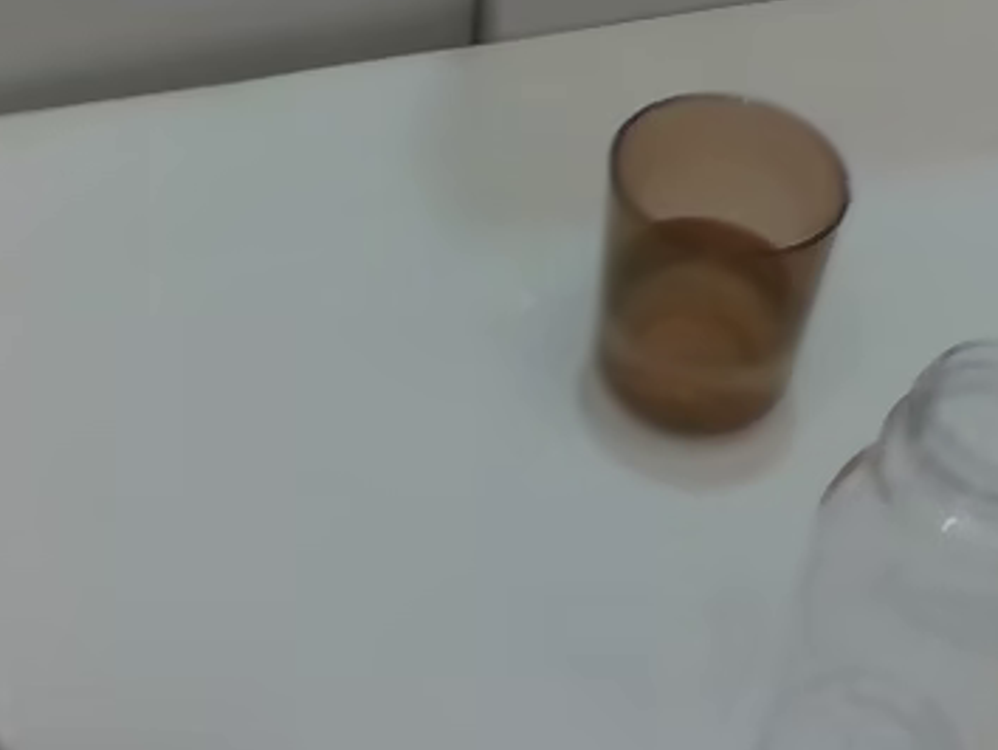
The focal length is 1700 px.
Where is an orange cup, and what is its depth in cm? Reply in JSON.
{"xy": [723, 269], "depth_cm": 45.9}
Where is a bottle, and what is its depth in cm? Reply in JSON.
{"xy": [943, 624], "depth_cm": 35.3}
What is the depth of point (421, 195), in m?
0.569
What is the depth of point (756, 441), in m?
0.509
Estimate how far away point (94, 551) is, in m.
0.464
